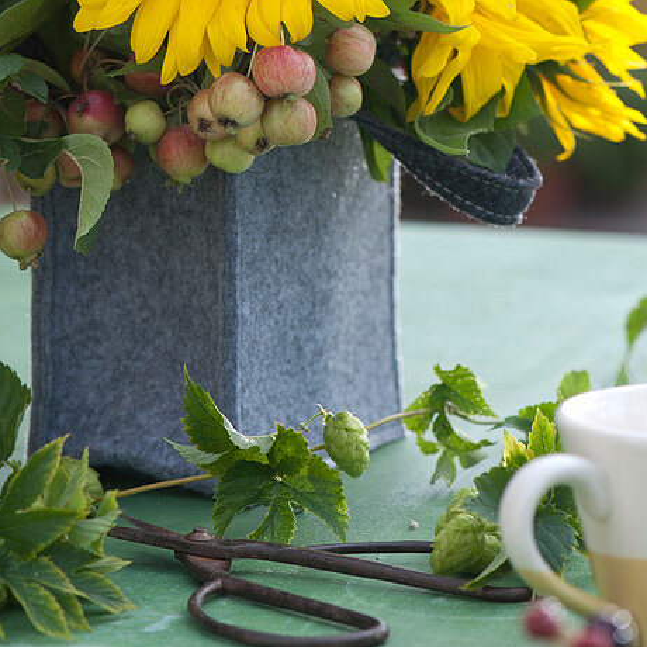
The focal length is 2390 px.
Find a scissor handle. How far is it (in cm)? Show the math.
Position in the image: (280, 602)
Opposite edges: (191, 595), (384, 642)
Span in pixels = √((384 − 191)² + (642 − 595)²) = 199 px
True span ≈ 7.1 cm
Distance from the camera = focal length × true span ÷ span in pixels = 2390 × 7.1 ÷ 199 = 85.3 cm
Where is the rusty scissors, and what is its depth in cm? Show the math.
Position in the image: (321, 557)
Opposite edges: (110, 536), (528, 598)
Span in pixels = √((528 − 110)² + (598 − 536)²) = 423 px
True span ≈ 15.7 cm
Distance from the camera = focal length × true span ÷ span in pixels = 2390 × 15.7 ÷ 423 = 88.7 cm
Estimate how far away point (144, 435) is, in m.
0.995
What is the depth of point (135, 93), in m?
0.952
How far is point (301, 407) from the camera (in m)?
0.997
